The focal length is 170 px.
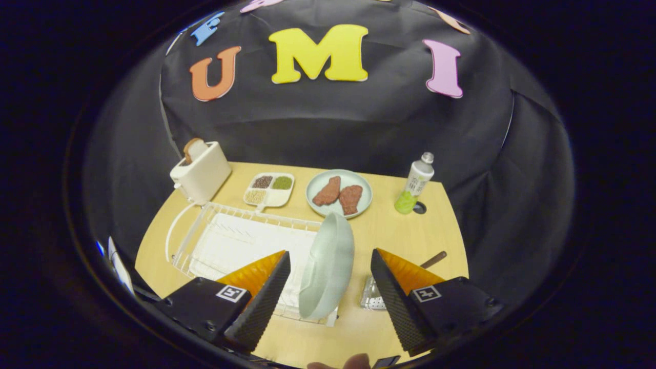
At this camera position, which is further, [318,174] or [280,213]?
[318,174]

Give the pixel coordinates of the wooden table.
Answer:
(410,230)

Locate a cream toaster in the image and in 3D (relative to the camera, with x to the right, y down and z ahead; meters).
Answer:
[201, 172], at (-0.422, -0.057, 0.400)

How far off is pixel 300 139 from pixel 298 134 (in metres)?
0.029

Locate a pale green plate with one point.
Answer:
[328, 266]

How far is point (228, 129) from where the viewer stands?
602mm

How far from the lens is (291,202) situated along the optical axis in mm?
491

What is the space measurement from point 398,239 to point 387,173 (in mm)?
404

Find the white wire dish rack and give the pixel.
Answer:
(230, 241)

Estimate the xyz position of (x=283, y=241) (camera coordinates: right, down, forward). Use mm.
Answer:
(-120, 147, 367)

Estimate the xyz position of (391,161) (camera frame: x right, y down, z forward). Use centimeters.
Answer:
(24.9, -13.1, 66.6)

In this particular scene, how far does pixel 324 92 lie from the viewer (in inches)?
19.12

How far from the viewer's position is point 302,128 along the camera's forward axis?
0.600 m

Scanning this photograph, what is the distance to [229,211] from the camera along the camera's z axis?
16.70 inches

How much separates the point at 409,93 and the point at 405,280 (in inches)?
24.27

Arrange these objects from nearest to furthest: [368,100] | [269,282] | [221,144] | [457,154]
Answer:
[269,282] < [368,100] < [457,154] < [221,144]

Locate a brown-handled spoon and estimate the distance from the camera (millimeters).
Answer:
(433, 260), 190 millimeters

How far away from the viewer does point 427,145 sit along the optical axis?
1.913 ft

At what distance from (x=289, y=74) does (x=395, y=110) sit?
16.15 inches

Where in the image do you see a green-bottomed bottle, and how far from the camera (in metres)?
(414, 184), 0.380 metres

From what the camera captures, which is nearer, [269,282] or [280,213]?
[269,282]

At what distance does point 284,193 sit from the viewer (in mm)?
500

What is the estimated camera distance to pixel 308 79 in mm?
447
